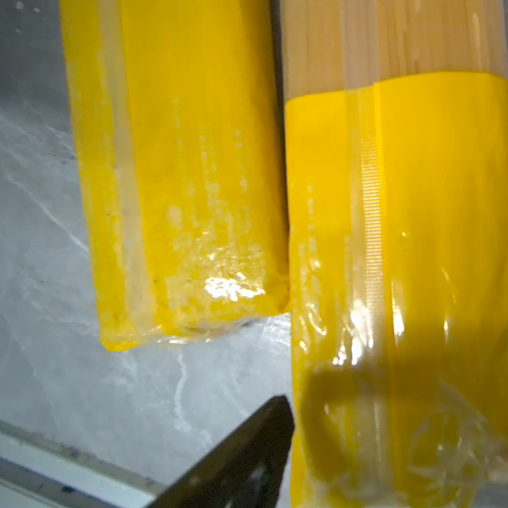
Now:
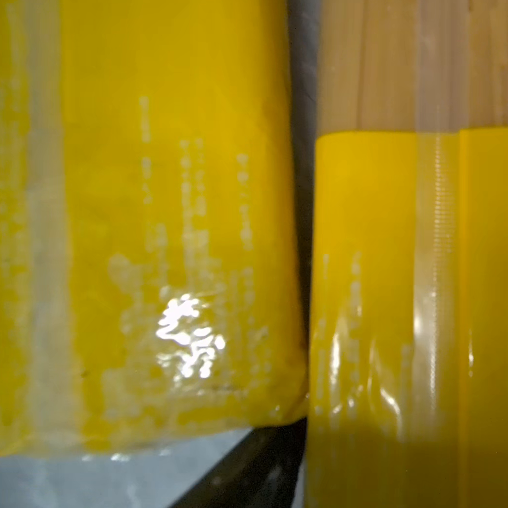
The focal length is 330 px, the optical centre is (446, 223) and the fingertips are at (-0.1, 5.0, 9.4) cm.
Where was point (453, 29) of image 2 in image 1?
[366, 11]
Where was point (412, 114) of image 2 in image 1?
[341, 77]
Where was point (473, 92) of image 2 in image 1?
[383, 55]
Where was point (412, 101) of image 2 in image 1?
[341, 68]
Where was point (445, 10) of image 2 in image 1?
out of view
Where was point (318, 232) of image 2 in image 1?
[288, 170]
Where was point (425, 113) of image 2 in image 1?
[350, 76]
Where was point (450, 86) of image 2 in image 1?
[367, 48]
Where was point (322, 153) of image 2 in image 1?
[287, 115]
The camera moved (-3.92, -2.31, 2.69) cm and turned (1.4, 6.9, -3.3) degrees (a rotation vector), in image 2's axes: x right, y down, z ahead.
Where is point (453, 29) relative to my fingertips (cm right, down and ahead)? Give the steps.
In image 1: (366, 11)
Lens distortion: small
With the camera's turn undone = (366, 11) rotated by (-1.4, -6.9, 3.3) degrees = (337, 10)
Parallax in x = 337 − 453 = -116 px
Pixels from centre = 337 − 446 = -109 px
Depth = (focal length × move right − pixels from centre × move ahead) ÷ parallax = (330 × (-3.92) − (-109) × 2.69) ÷ (-116) = (-1293.6 − (-293.21)) ÷ (-116) = -1000.39 ÷ (-116) = 8.6 cm
Right of the camera ≈ 0.2 cm
Down from the camera ≈ -4.8 cm
Offset = (right, down, depth) − fingertips = (0.2, -4.8, 8.6) − (-0.1, 5.0, 9.4) = (0.3, -9.8, -0.8) cm
Would the fingertips close on that exact spot? no
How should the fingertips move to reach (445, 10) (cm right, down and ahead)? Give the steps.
In image 1: out of view, so can't triangulate
Estimated depth ≈ 7.8 cm
Right of the camera ≈ -0.1 cm
Down from the camera ≈ -4.7 cm
Offset = (right, down, depth) − fingertips = (-0.1, -4.7, 7.8) − (-0.1, 5.0, 9.4) = (0.0, -9.7, -1.6) cm
Would the fingertips close on that exact spot? no
